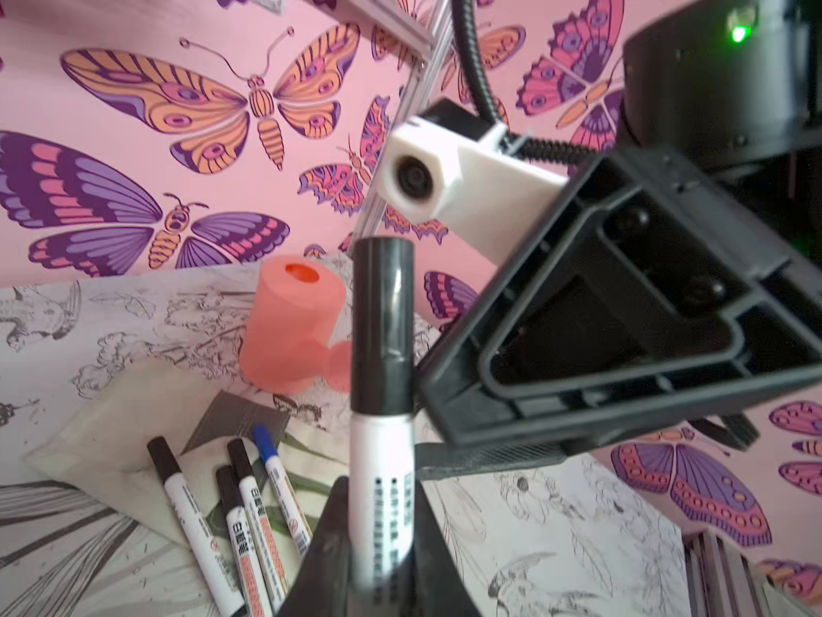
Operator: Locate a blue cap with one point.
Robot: (265, 443)
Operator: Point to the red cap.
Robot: not in frame
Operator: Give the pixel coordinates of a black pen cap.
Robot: (380, 320)
